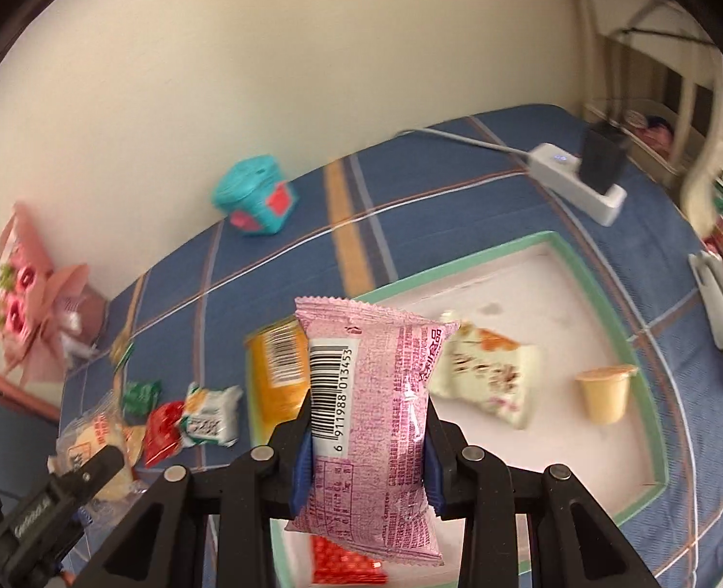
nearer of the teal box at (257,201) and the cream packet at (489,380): The cream packet
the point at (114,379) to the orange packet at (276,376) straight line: 41.1cm
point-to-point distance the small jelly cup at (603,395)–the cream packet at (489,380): 8.4cm
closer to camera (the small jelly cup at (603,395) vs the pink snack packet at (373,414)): The pink snack packet
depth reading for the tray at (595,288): 17.7cm
